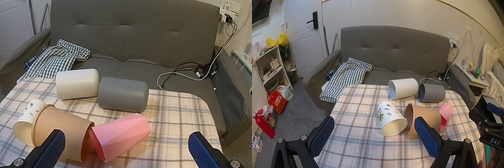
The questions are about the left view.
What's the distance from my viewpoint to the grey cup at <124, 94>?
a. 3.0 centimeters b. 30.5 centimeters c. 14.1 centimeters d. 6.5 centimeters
b. 30.5 centimeters
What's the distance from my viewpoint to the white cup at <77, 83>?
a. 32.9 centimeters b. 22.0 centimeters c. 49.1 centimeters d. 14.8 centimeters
a. 32.9 centimeters
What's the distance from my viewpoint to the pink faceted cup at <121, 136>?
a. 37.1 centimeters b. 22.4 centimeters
b. 22.4 centimeters
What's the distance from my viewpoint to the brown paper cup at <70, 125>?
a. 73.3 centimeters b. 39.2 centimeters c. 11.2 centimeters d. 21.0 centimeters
d. 21.0 centimeters
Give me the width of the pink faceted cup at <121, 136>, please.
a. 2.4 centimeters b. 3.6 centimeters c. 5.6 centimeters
c. 5.6 centimeters
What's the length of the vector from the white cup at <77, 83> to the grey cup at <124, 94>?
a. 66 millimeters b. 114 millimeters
b. 114 millimeters
